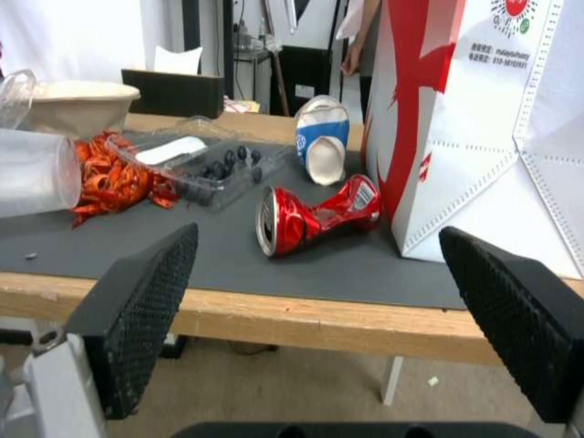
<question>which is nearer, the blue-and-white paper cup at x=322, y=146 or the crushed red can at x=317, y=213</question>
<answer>Of the blue-and-white paper cup at x=322, y=146 and the crushed red can at x=317, y=213, nearest the camera position is the crushed red can.</answer>
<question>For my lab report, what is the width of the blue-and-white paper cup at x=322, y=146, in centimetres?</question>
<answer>To grasp the blue-and-white paper cup at x=322, y=146, the gripper must open about 8.7 cm.</answer>
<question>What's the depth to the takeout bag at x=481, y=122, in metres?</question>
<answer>Along the camera's viewing axis, the takeout bag at x=481, y=122 is 0.261 m out.</answer>
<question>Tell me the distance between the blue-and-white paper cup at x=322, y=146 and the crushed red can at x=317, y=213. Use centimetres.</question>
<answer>The blue-and-white paper cup at x=322, y=146 and the crushed red can at x=317, y=213 sit about 15.5 cm from each other.</answer>
